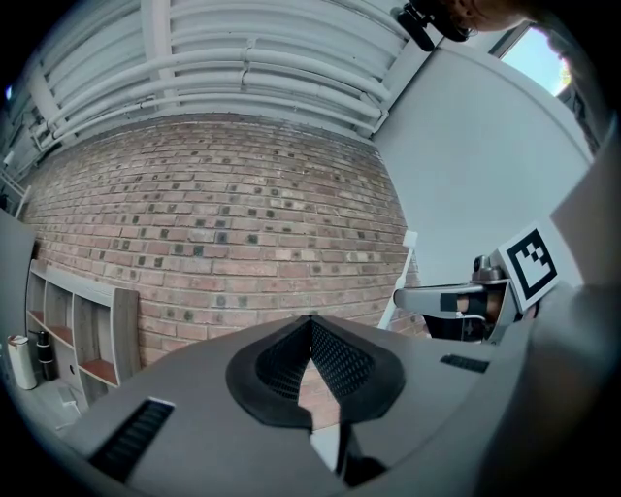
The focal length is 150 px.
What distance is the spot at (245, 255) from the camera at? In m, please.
The spot at (245, 255) sits about 0.515 m away.
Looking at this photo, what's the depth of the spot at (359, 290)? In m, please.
The depth is 0.607 m.
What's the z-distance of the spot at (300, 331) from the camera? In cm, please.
I'd say 8.6 cm.
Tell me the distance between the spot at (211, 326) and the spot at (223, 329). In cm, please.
About 4.4 cm apart.
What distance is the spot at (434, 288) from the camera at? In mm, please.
About 129 mm.
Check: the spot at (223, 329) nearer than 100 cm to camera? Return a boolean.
true
